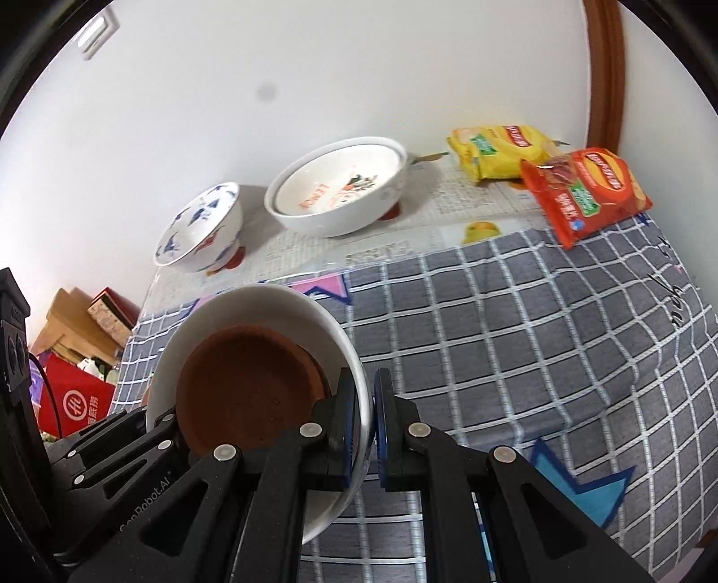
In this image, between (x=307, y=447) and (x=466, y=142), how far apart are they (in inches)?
15.81

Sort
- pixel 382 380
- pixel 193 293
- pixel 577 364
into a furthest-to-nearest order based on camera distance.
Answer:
1. pixel 193 293
2. pixel 577 364
3. pixel 382 380

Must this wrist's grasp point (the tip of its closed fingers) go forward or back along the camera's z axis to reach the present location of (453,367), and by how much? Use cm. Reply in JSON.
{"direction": "forward", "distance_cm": 9.3}

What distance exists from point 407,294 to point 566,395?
178 millimetres

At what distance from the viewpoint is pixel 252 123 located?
344 mm

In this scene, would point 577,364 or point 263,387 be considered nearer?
point 263,387

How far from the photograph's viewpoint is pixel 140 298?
602 mm

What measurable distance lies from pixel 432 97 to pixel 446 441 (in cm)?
46.2

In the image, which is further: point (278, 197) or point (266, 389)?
point (278, 197)

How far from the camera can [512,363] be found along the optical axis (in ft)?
0.680

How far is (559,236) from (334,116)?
0.358 m

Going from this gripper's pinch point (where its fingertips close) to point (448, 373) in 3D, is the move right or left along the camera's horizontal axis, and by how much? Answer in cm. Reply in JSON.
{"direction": "right", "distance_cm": 7.0}

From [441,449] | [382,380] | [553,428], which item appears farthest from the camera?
[553,428]

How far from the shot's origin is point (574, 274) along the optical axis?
223 mm

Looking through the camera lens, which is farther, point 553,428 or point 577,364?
point 577,364

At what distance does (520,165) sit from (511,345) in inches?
9.08

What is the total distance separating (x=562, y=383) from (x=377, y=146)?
377 millimetres

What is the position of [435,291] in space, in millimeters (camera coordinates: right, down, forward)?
(70, -14, 265)

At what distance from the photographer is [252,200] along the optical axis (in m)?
0.454

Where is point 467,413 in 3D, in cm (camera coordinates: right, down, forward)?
(8.2, 8.6, 19.8)

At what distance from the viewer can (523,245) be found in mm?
258

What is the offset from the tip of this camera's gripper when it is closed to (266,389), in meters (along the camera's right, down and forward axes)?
(-0.047, 0.003, -0.010)

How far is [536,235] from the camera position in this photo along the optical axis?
25.8cm

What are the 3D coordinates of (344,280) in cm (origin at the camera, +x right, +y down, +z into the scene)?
(-2.2, -2.7, 30.0)

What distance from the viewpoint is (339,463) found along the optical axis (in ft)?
0.226

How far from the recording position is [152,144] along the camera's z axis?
1.044ft

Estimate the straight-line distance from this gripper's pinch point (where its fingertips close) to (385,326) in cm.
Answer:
13.5
